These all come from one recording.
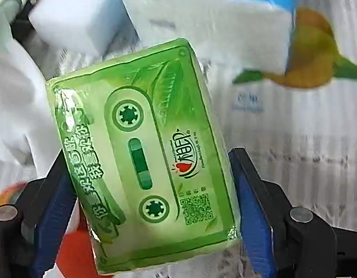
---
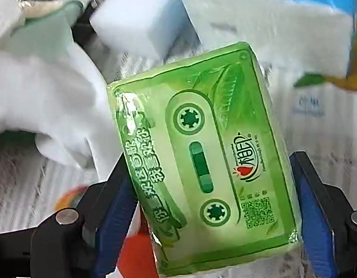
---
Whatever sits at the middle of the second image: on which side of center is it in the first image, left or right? left
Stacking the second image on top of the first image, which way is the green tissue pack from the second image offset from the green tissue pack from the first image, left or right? right
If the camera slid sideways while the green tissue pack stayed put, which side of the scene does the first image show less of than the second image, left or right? left
